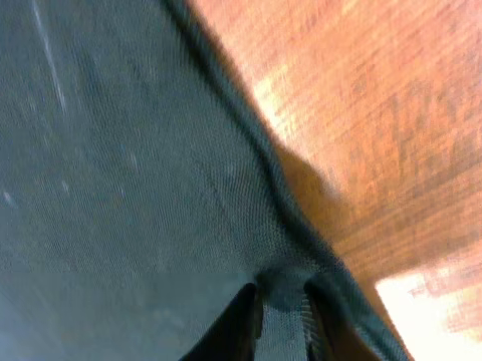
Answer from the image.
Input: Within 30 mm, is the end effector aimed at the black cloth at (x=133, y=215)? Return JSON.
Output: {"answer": false}
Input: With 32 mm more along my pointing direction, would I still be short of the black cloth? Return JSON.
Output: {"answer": false}
